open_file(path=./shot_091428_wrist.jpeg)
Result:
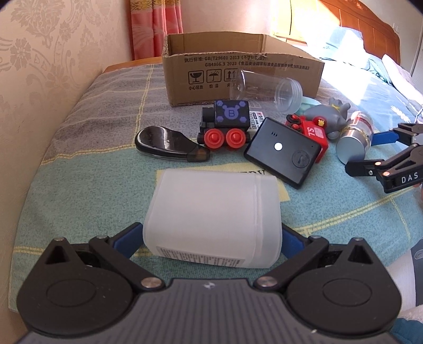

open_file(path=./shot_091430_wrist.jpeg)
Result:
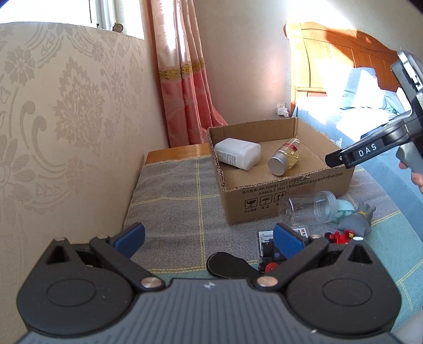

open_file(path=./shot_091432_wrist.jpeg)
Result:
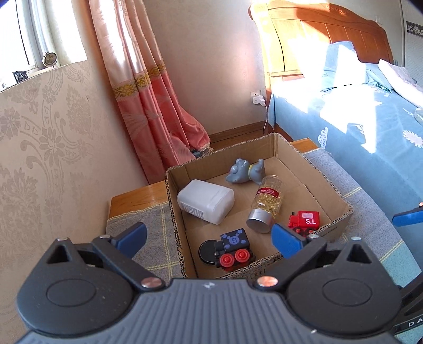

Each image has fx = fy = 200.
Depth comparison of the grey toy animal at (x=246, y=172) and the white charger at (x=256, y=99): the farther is the white charger.
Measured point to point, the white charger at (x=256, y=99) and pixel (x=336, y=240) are one hundred thirty-four centimetres apart.
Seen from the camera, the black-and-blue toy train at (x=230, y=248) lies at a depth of twenty-five centimetres.
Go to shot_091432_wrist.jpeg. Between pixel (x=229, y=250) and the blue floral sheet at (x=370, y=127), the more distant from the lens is the blue floral sheet at (x=370, y=127).
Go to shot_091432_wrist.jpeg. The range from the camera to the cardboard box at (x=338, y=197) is twenty-five centimetres.
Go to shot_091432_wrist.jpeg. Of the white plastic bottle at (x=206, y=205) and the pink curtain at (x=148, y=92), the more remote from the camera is the pink curtain.
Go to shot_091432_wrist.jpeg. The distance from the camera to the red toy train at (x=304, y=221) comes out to twenty-seven centimetres.
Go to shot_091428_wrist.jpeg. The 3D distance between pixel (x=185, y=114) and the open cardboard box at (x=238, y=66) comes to ten centimetres.
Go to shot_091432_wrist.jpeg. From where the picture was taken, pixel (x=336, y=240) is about twenty-seven centimetres away.
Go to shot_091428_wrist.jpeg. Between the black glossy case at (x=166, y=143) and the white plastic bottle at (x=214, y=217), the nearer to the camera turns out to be the white plastic bottle.
